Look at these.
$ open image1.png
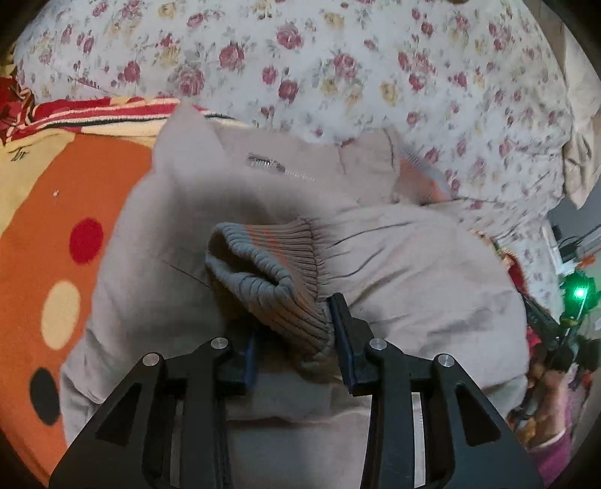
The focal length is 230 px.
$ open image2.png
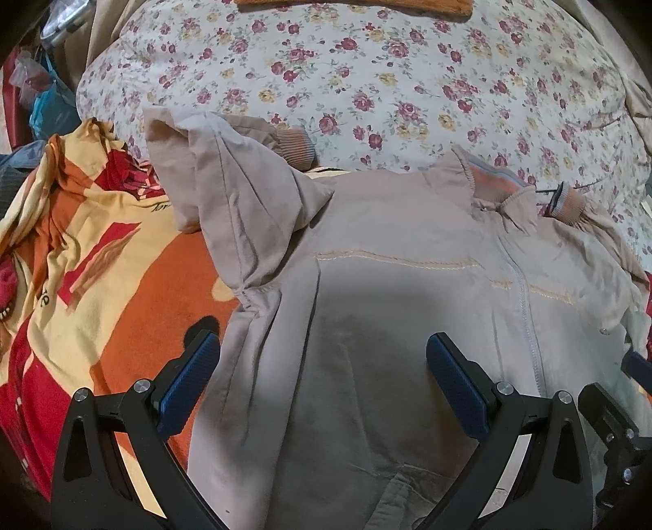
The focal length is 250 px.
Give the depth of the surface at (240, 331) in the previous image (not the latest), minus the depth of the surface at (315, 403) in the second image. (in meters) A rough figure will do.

-0.03 m

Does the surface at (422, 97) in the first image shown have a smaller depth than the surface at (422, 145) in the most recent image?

Yep

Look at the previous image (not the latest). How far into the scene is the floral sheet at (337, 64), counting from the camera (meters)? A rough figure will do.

0.18 m

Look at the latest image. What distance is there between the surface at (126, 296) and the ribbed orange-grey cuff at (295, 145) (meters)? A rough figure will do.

0.25 m

